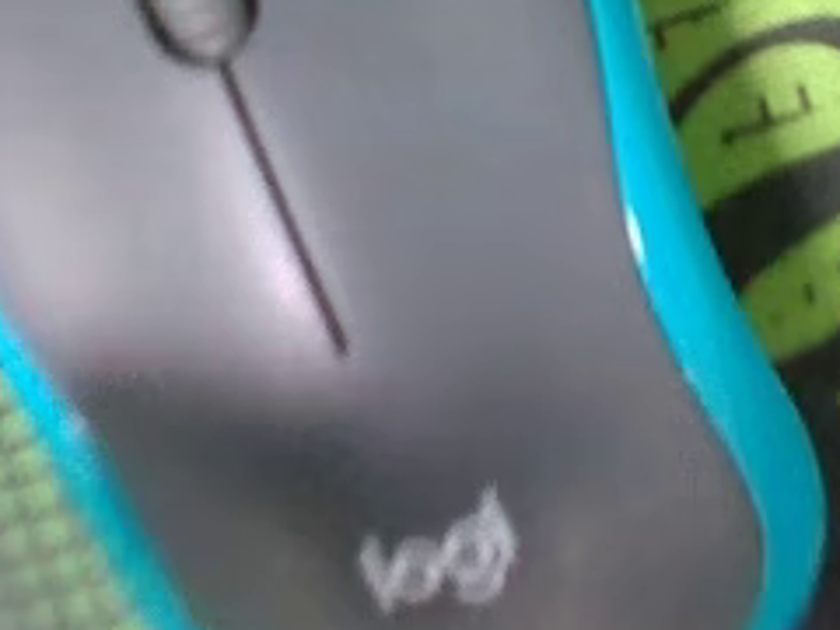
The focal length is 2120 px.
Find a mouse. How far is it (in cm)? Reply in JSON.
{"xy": [330, 253], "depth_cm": 14.0}
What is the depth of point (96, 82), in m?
0.139
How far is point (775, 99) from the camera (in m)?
0.167
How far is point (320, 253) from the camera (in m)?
0.140
